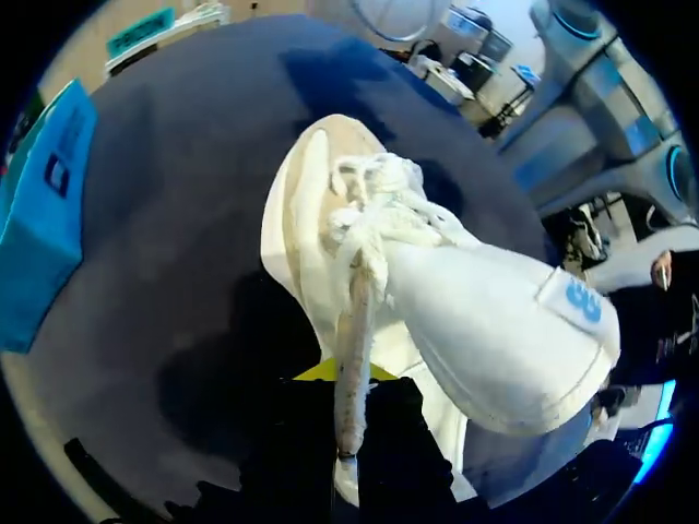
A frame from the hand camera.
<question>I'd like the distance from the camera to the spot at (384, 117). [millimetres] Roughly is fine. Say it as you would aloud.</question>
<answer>two hundred seventy-five millimetres</answer>
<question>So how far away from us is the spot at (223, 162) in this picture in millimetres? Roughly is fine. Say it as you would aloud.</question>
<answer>two hundred four millimetres</answer>
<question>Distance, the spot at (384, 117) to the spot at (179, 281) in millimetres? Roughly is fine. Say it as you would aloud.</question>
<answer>three hundred twenty-three millimetres</answer>
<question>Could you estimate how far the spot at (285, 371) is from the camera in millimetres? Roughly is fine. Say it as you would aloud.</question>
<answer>one hundred seventy-two millimetres</answer>
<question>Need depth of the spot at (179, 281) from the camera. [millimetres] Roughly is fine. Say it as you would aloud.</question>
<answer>one hundred sixty-seven millimetres</answer>
